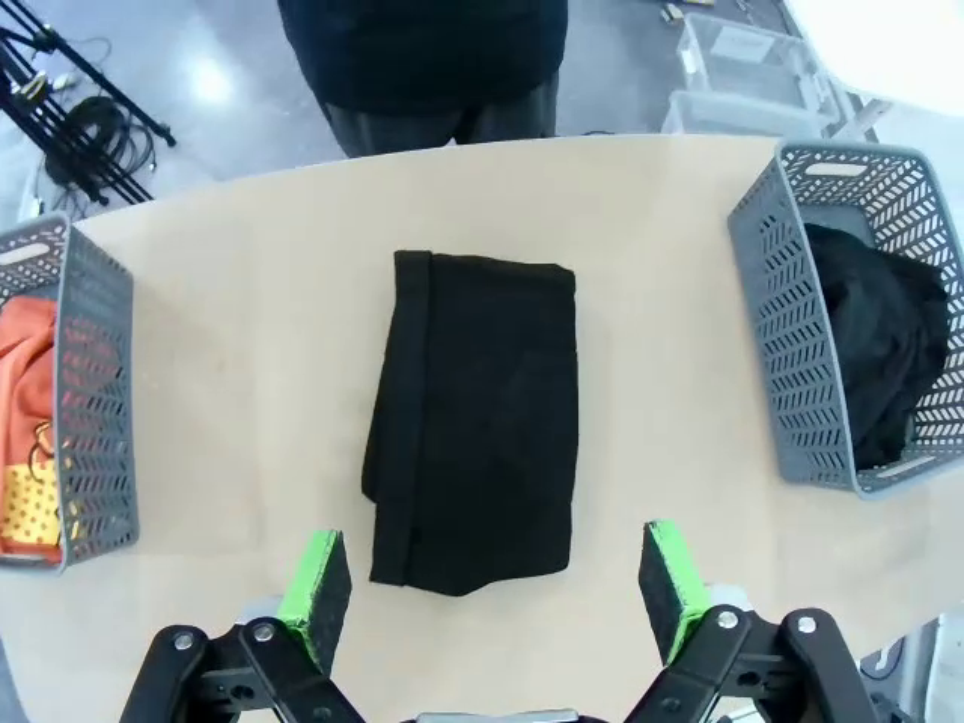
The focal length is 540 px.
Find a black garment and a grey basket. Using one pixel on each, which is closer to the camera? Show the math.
Black garment: pixel (473, 437), depth ≈ 41.8 cm
Grey basket: pixel (82, 369), depth ≈ 37.3 cm
Depths: 37.3 < 41.8
Closer: grey basket
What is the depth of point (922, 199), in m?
0.412
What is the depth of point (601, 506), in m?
0.452
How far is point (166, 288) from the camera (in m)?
0.475
